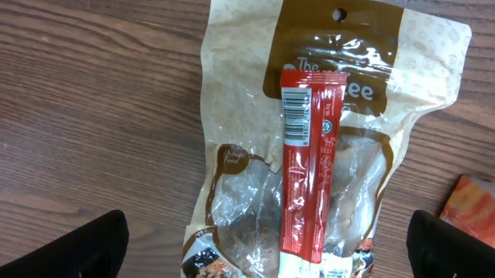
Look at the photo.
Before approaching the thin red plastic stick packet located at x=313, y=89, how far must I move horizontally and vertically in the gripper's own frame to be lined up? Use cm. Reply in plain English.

You'd move 2.7 cm right and 3.1 cm up.

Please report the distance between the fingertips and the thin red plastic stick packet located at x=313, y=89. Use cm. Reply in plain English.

The gap is 7.6 cm.

